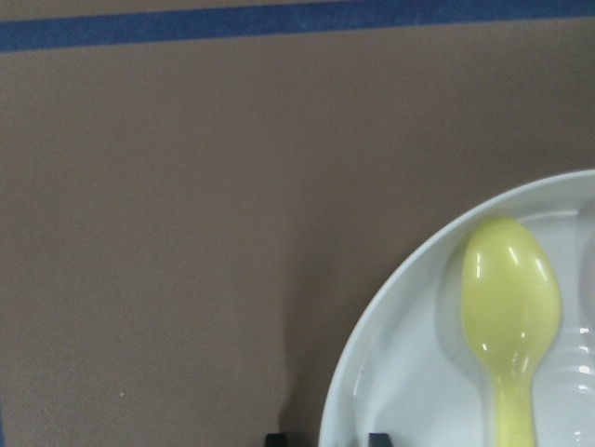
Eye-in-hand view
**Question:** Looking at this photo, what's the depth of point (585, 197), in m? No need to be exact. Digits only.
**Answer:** 0.15

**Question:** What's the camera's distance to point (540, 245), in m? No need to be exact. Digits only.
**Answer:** 0.15

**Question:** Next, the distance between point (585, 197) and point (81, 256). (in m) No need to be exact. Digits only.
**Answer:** 0.18

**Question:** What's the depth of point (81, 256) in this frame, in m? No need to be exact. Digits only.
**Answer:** 0.15

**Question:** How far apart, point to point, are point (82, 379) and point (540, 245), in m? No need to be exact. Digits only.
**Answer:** 0.17

